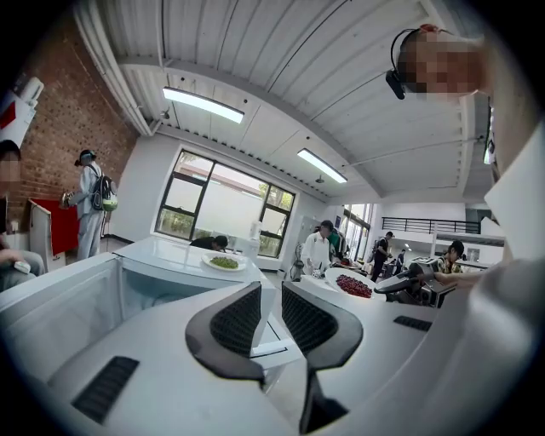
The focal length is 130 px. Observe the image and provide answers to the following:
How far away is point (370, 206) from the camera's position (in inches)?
204.84

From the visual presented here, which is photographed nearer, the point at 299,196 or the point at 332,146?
the point at 332,146

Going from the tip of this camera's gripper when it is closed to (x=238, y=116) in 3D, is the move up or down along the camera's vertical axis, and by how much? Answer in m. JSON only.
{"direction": "up", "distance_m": 1.440}

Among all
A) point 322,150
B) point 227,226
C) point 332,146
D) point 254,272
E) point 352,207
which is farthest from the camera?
point 352,207

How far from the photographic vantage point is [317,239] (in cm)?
182.0

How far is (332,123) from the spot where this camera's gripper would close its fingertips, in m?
2.210

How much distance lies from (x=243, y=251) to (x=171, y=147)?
3.051 m

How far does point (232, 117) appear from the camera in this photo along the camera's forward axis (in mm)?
1454

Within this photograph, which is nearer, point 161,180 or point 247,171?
point 161,180

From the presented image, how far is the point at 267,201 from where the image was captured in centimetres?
381.7

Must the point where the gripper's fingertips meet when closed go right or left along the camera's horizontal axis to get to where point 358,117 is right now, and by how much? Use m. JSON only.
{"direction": "right", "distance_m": 1.121}

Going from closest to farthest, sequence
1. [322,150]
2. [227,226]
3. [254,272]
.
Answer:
[254,272] < [322,150] < [227,226]

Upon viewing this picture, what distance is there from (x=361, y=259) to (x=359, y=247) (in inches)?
25.04

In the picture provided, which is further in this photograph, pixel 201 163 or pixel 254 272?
pixel 201 163

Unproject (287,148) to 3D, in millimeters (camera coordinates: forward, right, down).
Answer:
(2446, 304, -1461)

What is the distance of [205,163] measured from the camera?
2.997 metres

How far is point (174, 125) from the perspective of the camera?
216.5 centimetres

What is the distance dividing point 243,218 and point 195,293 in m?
3.127

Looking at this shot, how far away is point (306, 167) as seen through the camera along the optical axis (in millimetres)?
2957

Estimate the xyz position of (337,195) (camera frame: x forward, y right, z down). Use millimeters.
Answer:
(3983, 2159, -802)

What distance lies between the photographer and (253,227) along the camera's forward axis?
3.012 meters

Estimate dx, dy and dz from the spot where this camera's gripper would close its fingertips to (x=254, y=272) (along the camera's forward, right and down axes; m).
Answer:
(0.314, -0.071, 0.131)

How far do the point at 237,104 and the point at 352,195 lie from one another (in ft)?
11.940

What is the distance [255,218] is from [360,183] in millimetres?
2995

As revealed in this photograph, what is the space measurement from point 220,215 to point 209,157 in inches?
60.57

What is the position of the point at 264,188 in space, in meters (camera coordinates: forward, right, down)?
(3.745, -0.242, -0.916)

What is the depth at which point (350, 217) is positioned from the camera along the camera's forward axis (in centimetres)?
488.3
